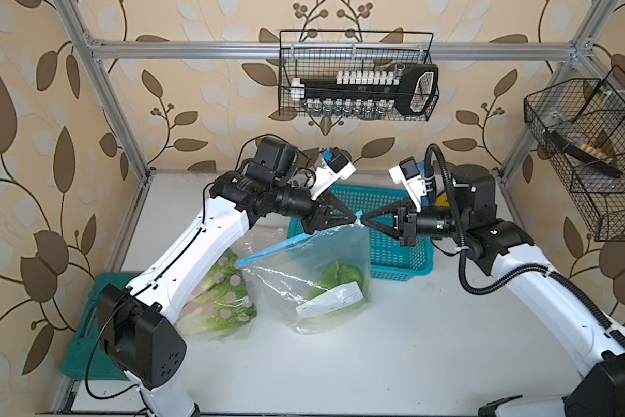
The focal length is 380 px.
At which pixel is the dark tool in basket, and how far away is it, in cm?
(603, 166), 76.4 cm
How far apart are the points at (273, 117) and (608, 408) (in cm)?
95.1
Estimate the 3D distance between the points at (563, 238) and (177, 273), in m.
0.998
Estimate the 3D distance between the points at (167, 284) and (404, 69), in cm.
64.4
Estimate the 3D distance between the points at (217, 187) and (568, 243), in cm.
93.6
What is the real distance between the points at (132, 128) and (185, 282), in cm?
83.5
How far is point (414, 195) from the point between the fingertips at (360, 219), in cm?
11.1
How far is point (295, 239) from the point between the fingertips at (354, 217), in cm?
12.4
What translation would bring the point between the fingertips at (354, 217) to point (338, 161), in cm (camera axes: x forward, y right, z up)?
-8.0, -3.7, 9.6
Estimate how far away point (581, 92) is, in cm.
94.0
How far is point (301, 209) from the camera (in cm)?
65.7
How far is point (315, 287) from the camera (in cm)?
77.4
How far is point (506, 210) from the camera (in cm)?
113.1
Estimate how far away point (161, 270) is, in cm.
47.8
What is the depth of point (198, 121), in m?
1.118
